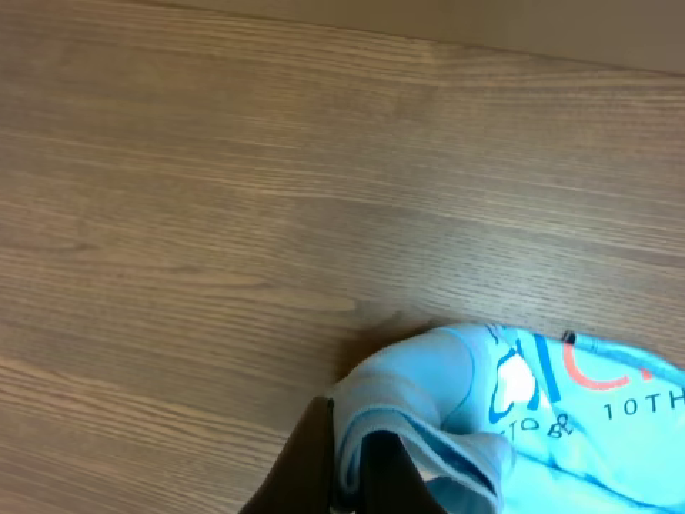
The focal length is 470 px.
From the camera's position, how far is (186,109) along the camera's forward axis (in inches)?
17.90

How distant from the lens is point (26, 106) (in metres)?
0.474

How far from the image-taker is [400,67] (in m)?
0.438

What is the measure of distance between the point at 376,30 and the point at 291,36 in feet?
0.270

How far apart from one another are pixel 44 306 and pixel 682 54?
62.7cm

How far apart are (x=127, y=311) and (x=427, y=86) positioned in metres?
0.349

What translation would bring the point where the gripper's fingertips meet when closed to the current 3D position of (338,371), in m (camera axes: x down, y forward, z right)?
(0.066, 0.307, -0.003)

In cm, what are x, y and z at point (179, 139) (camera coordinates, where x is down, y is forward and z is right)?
(-11.4, 45.1, -15.8)

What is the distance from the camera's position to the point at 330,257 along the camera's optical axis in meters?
0.419

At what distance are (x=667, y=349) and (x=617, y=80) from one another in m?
0.240

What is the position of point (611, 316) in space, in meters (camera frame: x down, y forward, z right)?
(0.050, 0.386, 0.228)

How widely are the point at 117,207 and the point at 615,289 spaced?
0.459m

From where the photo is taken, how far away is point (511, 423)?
1.180 ft

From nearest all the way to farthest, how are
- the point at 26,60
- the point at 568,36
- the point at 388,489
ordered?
the point at 388,489 → the point at 568,36 → the point at 26,60

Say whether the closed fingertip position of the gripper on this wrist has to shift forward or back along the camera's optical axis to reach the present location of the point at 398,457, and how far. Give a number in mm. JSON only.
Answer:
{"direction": "back", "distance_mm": 27}

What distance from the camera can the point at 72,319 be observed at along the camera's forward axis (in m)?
0.436

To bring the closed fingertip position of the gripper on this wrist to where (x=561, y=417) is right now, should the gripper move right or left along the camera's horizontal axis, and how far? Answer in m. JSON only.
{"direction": "right", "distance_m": 0.170}

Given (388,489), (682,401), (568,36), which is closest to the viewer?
(388,489)

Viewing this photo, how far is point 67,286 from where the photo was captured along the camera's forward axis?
441mm

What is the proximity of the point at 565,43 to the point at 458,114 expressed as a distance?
114 millimetres

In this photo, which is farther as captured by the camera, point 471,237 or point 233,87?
point 233,87

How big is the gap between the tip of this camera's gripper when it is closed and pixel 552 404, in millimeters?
321

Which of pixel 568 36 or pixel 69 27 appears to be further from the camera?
pixel 69 27

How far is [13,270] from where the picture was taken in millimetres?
450

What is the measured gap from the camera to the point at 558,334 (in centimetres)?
38.9

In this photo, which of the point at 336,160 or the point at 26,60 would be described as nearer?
the point at 336,160

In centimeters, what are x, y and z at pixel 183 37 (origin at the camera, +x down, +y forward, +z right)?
(-22.0, 46.6, -16.0)
